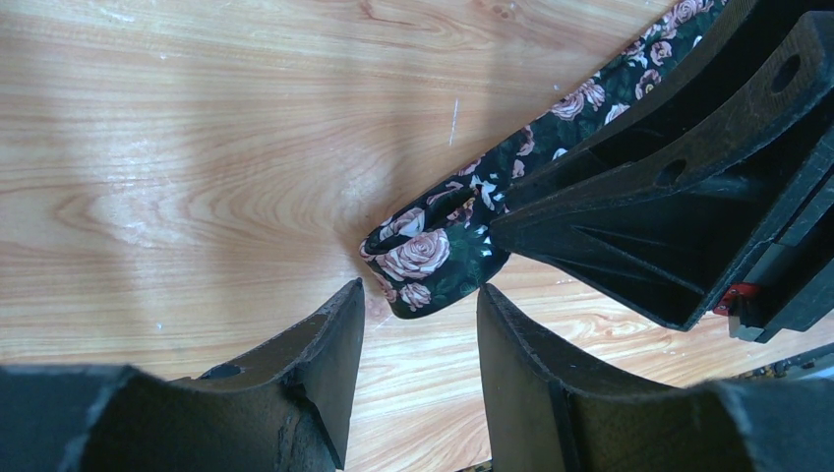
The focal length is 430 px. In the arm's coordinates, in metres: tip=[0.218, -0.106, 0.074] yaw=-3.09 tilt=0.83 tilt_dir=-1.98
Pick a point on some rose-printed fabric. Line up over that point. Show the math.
Rose-printed fabric: at (430, 253)
Going straight down, the gripper lands at: (376, 264)
Error right in the picture ≈ 0.017 m
Error up in the picture ≈ 0.006 m
Picture right, in the arm's axes = (cos(yaw), sin(yaw)) = (cos(-3.09), sin(-3.09)) = (-0.999, -0.052)
Picture up, in the arm's axes = (-sin(yaw), cos(yaw)) = (0.052, -0.999)
Move = error right × picture right + error up × picture up = 0.017 × (-0.999, -0.052) + 0.006 × (0.052, -0.999) = (-0.017, -0.007) m
Goal = tip + move = (0.218, -0.106) + (-0.017, -0.007) = (0.201, -0.113) m
Distance to move = √((-0.017)² + (-0.007)²) = 0.018 m
Lined up before moving (within 0.02 m)? 0.018 < 0.02, so yes
